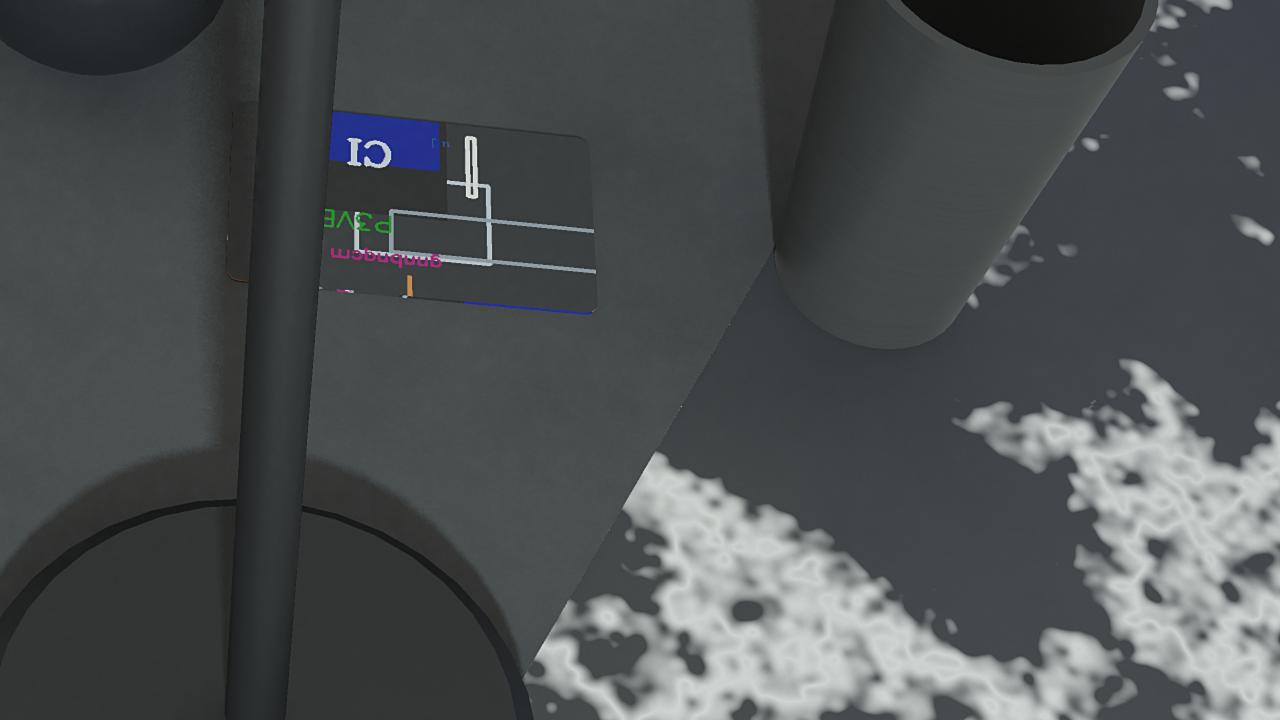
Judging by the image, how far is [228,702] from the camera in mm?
564

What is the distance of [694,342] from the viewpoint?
0.68 metres

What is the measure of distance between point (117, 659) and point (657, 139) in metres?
0.21

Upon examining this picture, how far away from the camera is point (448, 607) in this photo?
596mm

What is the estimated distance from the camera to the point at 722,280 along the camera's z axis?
0.69 metres

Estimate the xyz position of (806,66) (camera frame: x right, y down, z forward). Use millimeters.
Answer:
(42, -75, 738)

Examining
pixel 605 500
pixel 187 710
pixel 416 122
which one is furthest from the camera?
pixel 416 122

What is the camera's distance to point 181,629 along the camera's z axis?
0.58 metres

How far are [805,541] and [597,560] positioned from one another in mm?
49

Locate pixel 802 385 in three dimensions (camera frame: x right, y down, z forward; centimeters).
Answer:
(3.8, 0.6, 67.6)

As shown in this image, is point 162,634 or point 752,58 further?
point 752,58

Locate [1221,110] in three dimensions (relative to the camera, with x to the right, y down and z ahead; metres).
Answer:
(0.153, -0.065, 0.763)

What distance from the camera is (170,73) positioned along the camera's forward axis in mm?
691

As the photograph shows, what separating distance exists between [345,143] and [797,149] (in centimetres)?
11.3

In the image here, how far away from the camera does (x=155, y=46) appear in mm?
658

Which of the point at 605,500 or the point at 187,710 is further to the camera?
the point at 605,500

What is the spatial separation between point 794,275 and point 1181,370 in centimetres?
10.0

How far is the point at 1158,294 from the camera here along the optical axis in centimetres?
71.8

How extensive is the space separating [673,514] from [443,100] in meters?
0.13

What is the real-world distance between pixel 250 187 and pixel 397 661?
0.14m

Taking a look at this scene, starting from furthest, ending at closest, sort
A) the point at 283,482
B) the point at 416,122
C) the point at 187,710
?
the point at 416,122
the point at 187,710
the point at 283,482

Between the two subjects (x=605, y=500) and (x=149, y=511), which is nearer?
(x=149, y=511)

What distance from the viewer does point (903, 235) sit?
64.9 cm
